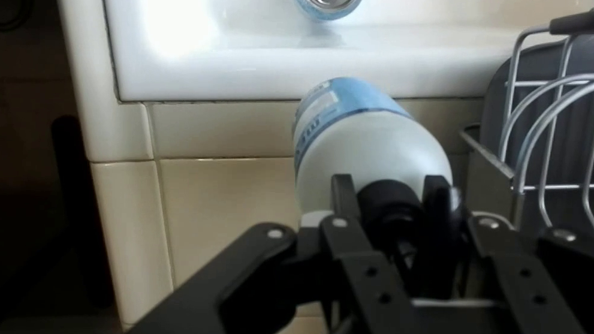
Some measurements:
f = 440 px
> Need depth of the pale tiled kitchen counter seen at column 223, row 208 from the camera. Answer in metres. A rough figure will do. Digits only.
0.36
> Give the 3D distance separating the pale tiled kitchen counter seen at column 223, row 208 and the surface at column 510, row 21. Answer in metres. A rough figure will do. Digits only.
0.38
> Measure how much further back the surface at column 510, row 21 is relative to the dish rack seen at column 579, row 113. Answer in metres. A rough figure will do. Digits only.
0.21
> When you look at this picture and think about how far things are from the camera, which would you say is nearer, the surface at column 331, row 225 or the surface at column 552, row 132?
surface at column 331, row 225
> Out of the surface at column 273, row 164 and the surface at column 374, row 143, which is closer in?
surface at column 374, row 143
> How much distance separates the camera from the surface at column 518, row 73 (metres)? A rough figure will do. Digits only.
0.27
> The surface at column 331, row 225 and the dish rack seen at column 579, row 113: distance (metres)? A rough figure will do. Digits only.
0.23
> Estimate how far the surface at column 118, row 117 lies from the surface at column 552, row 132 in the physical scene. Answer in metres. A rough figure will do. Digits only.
0.30
